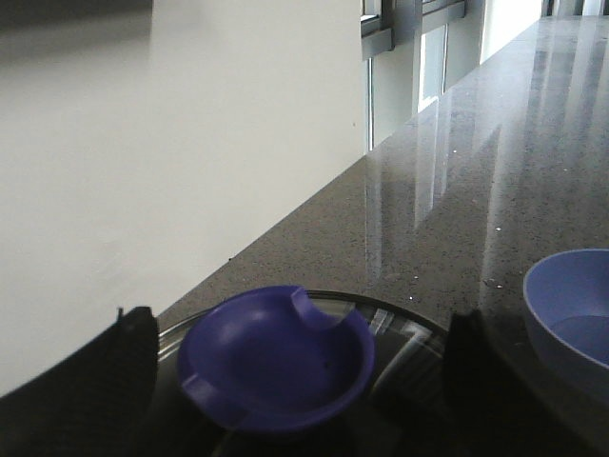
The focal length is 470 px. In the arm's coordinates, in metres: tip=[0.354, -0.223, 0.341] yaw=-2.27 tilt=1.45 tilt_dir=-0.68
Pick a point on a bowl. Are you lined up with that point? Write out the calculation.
Bowl: pixel (269, 366)
Going straight down, the gripper lands at: (316, 419)
Gap right in the picture ≈ -0.014 m
Gap up in the picture ≈ 0.022 m
Picture right, in the arm's axes = (cos(yaw), sin(yaw)) = (cos(-2.27), sin(-2.27)) = (-0.644, -0.765)
Picture up, in the arm's axes = (-sin(yaw), cos(yaw)) = (0.765, -0.644)
Move = gap right × picture right + gap up × picture up = -0.014 × (-0.644, -0.765) + 0.022 × (0.765, -0.644) = (0.026, -0.003) m
Target = tip + move = (0.354, -0.223) + (0.026, -0.003) = (0.380, -0.226) m
Length of the move = √(0.026² + (-0.003)²) = 0.026 m
Lined up (within 0.02 m)? 0.026 ≥ 0.02, so no
